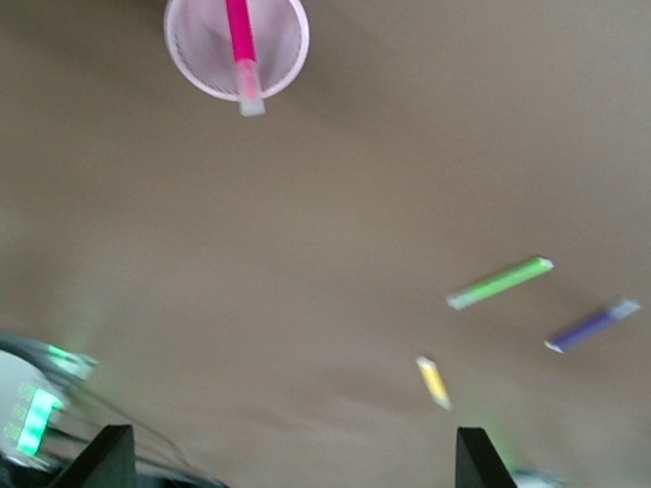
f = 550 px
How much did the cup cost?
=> Can't tell from the photo.
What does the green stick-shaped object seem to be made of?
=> It seems to be made of plastic.
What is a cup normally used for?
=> A cup is normally used for holding drinks.
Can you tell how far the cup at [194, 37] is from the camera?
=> About 39.0cm.
